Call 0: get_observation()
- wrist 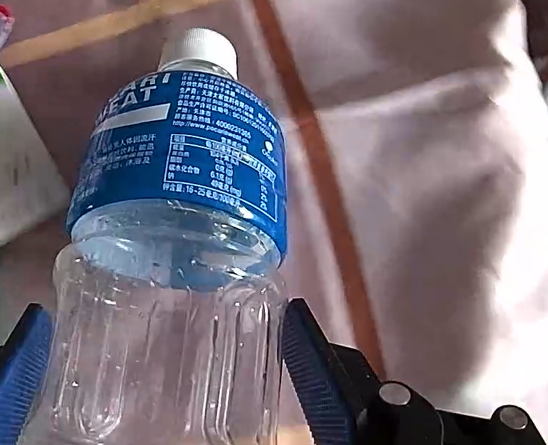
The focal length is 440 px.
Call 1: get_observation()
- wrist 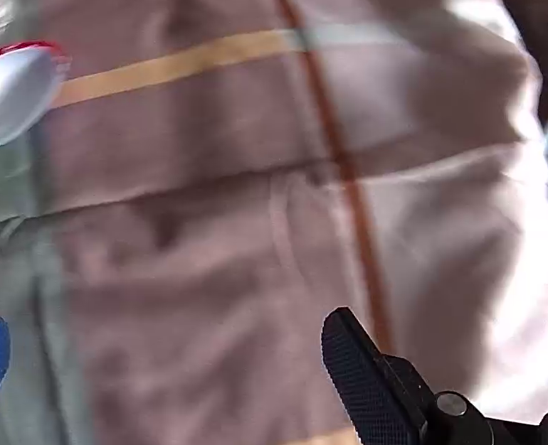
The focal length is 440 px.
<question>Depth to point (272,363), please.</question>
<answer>7.6 inches.</answer>
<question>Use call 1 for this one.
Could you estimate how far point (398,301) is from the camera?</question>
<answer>I'd estimate 7.9 inches.</answer>
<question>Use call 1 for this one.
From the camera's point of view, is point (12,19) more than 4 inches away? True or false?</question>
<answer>true</answer>
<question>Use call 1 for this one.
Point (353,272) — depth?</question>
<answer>It's roughly 7.9 inches from the lens.</answer>
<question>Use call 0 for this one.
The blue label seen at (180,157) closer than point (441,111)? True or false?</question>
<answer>true</answer>
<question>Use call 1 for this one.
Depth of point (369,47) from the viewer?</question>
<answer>Around 8.7 inches.</answer>
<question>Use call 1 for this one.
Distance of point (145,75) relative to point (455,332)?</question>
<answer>Roughly 8.0 inches.</answer>
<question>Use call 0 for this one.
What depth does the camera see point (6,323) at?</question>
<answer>Somewhere near 6.2 inches.</answer>
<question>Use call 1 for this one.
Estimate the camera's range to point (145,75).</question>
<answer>Approximately 8.5 inches.</answer>
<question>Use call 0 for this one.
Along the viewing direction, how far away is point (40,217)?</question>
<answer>That's 6.2 inches.</answer>
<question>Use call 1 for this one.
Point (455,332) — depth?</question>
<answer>7.6 inches, roughly.</answer>
